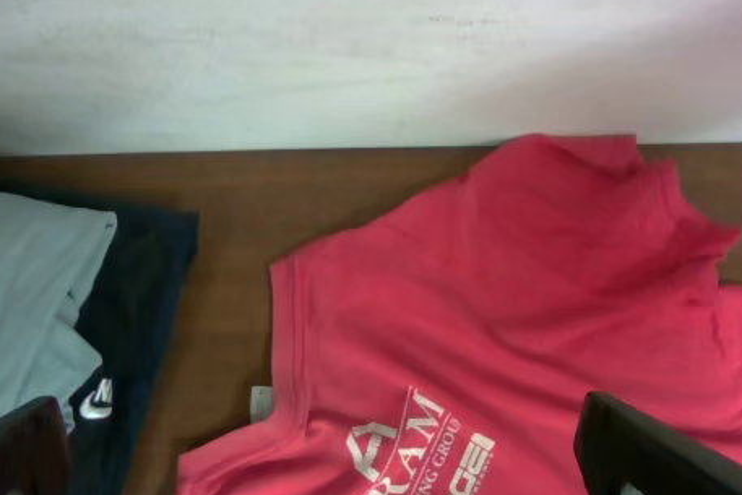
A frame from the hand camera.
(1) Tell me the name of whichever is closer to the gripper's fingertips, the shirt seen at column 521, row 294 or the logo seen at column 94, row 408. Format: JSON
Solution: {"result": "logo"}
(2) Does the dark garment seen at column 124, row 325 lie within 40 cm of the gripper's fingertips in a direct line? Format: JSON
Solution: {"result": true}
